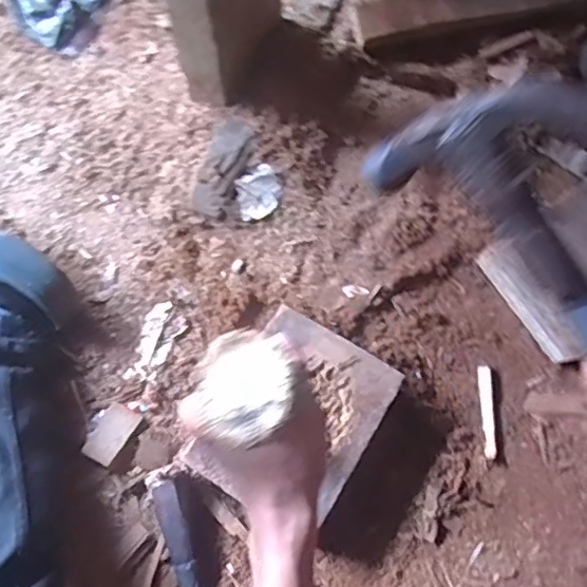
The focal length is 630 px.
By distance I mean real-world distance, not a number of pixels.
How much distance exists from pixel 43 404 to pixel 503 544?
454mm

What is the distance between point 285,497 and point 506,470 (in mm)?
340

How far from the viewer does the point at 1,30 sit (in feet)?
2.676

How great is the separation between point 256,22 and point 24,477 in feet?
1.627

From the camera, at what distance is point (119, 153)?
2.408 feet

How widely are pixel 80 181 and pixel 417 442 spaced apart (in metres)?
0.478

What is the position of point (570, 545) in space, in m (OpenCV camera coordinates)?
(0.256, 0.233, 0.594)

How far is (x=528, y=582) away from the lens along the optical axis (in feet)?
1.916

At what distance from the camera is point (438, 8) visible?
2.399ft

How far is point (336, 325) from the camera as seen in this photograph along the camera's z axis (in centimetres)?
65.9

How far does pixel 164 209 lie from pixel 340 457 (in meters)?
0.332

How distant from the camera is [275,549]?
35.1 cm

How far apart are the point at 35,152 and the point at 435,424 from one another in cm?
56.2

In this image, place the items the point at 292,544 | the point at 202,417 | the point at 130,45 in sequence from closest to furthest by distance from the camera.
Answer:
the point at 202,417 → the point at 292,544 → the point at 130,45

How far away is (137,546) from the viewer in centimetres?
59.4

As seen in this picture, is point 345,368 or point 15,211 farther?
point 15,211

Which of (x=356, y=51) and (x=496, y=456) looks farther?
(x=356, y=51)

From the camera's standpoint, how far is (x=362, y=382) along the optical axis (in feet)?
1.964

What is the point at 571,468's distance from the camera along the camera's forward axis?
0.614 m

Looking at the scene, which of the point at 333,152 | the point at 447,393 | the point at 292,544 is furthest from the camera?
the point at 333,152

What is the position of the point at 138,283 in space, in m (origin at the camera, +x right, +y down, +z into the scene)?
(-0.172, -0.011, 0.695)

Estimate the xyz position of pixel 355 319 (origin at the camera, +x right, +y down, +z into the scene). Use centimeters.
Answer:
(6.4, 2.7, 65.7)

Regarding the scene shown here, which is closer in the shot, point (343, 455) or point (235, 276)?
point (343, 455)
